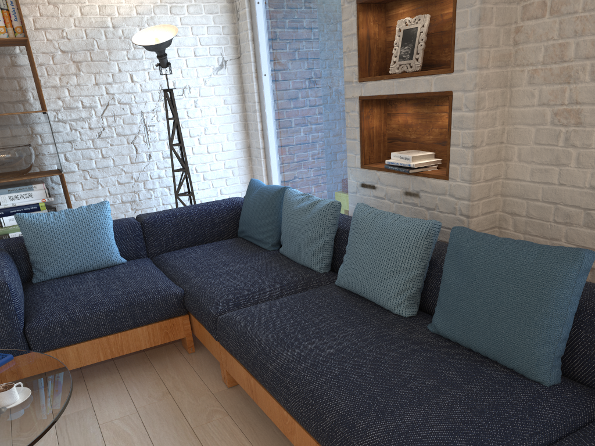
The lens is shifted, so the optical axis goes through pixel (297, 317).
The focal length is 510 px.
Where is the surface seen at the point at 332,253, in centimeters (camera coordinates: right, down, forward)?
(19, -34, 272)

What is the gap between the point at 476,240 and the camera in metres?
1.77

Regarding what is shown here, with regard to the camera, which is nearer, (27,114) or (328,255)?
(328,255)

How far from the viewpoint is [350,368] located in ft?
5.72

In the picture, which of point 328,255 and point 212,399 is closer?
point 212,399

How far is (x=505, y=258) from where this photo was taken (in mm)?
1645

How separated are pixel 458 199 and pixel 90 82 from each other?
9.74 feet

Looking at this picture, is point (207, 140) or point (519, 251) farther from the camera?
point (207, 140)

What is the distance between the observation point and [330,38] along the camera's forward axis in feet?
10.6

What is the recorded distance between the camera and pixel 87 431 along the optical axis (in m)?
2.27

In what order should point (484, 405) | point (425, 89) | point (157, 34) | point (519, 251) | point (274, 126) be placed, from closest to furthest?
point (484, 405), point (519, 251), point (425, 89), point (157, 34), point (274, 126)

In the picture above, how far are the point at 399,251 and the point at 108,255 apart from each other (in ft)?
6.13

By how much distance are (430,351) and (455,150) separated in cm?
97

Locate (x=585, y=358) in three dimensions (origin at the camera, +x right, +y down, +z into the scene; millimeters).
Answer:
(896, 128, 1576)

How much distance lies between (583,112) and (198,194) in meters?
3.22

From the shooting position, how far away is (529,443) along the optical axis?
55.1 inches

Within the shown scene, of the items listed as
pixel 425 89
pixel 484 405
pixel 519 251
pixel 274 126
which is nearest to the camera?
pixel 484 405

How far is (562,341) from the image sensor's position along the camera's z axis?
154cm

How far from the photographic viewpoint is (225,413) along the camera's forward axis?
90.9 inches

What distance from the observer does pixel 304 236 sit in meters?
2.75

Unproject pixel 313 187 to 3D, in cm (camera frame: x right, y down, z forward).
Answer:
(12, -100, 390)

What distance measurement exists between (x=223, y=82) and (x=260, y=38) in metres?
0.48

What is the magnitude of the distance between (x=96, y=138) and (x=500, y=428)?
3677 millimetres
